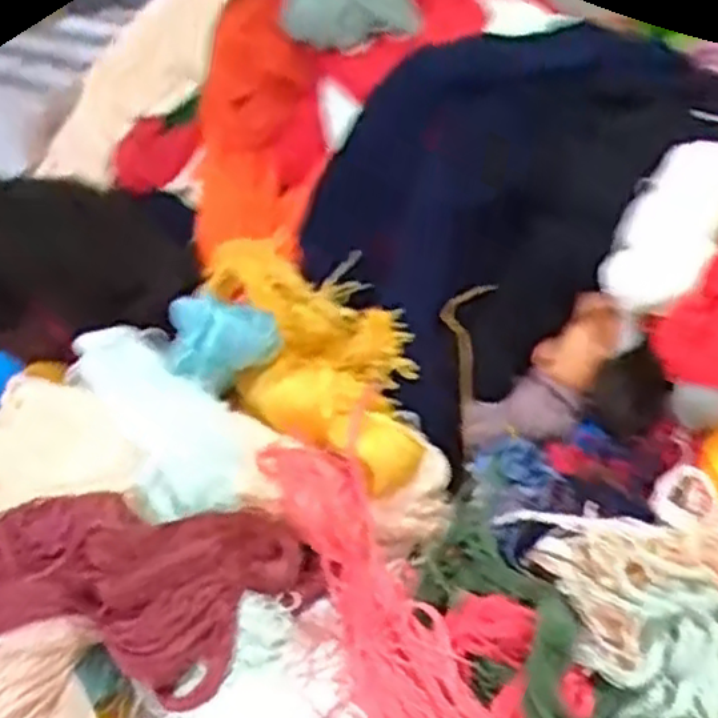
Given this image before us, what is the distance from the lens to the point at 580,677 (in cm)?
55.0

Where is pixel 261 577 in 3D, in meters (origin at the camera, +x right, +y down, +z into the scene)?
(-0.067, 0.151, 0.627)

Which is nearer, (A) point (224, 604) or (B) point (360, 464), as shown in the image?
(A) point (224, 604)

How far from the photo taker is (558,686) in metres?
0.542

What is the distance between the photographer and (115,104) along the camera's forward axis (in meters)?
0.986

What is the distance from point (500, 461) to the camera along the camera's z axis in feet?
2.248

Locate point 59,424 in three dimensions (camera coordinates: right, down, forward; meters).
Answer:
(-0.250, 0.055, 0.757)

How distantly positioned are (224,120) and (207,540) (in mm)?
492

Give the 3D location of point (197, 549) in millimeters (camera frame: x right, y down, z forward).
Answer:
(-102, 121, 574)

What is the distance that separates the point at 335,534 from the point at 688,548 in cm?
24.0

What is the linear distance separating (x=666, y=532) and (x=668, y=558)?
23mm

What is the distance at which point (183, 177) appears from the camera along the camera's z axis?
0.951 m

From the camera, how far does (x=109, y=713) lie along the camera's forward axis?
57.7 centimetres

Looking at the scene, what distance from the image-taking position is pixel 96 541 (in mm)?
551

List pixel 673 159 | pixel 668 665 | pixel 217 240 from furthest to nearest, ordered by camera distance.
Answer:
pixel 217 240 > pixel 673 159 > pixel 668 665

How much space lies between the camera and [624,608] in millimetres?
553

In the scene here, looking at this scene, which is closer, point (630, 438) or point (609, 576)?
point (609, 576)

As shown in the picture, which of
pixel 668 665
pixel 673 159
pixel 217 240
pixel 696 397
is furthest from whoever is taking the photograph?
pixel 217 240

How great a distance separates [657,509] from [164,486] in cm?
33.0

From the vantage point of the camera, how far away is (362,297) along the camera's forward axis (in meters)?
0.791

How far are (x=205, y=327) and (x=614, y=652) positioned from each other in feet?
1.203

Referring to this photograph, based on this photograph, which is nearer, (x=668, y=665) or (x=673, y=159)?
(x=668, y=665)

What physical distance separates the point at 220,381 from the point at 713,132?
1.389 feet
